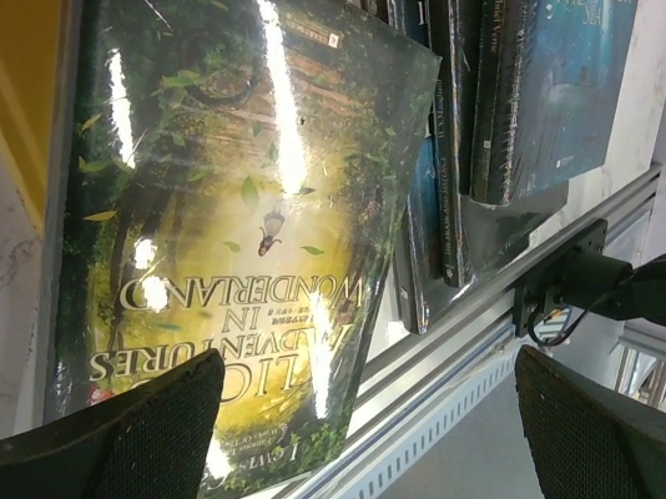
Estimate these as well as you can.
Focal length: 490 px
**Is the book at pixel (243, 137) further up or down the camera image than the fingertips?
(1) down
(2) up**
(2)

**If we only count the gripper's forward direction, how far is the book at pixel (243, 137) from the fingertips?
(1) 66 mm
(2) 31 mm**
(1)

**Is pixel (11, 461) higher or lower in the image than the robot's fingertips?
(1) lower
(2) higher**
(1)

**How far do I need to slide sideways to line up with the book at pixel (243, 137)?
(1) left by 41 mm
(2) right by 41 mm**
(1)

